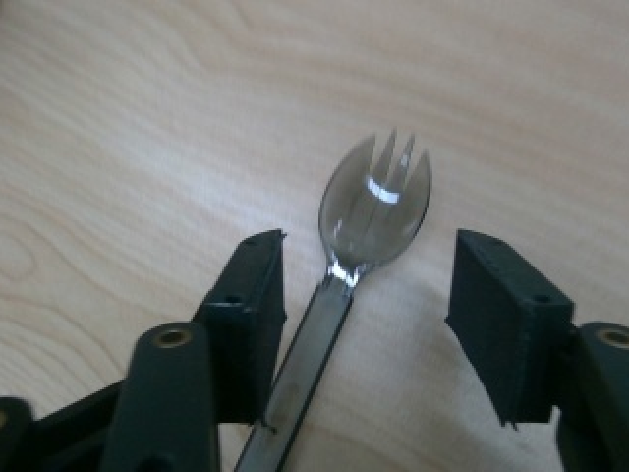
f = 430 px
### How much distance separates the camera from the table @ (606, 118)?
roughly 14.1 centimetres

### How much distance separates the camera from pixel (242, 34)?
roughly 16.9 centimetres

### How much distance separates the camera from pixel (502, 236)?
roughly 13.0 centimetres

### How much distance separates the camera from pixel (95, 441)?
roughly 6.1 centimetres

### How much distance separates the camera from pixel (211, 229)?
roughly 14.0 centimetres

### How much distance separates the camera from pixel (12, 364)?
roughly 13.1 centimetres

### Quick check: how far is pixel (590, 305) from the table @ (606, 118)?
roughly 6.7 centimetres

